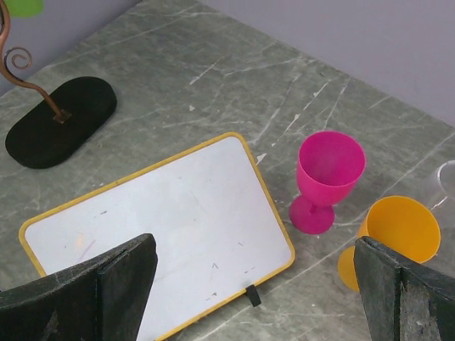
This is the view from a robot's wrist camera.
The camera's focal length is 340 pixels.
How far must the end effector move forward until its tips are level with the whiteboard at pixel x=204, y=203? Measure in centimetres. 20.0
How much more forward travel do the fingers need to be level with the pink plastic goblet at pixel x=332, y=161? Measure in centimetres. 25.4
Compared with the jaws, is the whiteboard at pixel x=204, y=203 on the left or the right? left
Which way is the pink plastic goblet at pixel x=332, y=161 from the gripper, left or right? right
